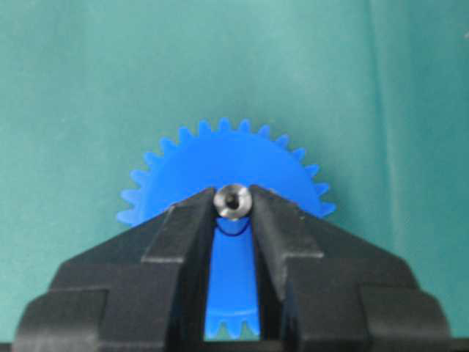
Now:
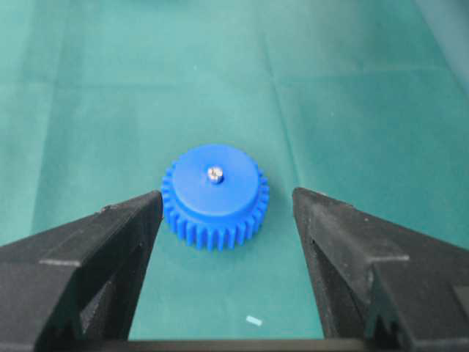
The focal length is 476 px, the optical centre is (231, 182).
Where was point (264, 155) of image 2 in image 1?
[326, 137]
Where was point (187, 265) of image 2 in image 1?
out of view
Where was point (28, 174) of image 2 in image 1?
out of view
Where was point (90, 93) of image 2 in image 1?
out of view
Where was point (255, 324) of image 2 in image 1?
out of view
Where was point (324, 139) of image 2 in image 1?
[441, 105]
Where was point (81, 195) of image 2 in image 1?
out of view
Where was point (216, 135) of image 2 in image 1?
[236, 82]
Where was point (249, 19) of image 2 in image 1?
out of view
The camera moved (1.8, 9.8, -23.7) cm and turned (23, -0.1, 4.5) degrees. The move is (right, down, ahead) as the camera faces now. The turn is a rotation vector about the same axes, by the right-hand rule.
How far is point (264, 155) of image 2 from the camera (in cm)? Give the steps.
In image 1: (326, 137)
Lens distortion: small
Without the rotation = (326, 137) rotated by (-23, 0.1, -4.5) degrees = (335, 325)
Shift in y = 325 − 155 = 170 px
Pixels from centre = 325 − 182 = 143 px
Depth = (focal length × move down − pixels from centre × move ahead) / shift = (476 × 9.8 − 143 × (-23.7)) / 170 = (4664.8 − (-3389.1)) / 170 = 8053.9 / 170 = 47.4 cm
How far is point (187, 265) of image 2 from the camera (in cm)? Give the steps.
In image 1: out of view, so can't triangulate
Depth by eye ≈ 37.8 cm
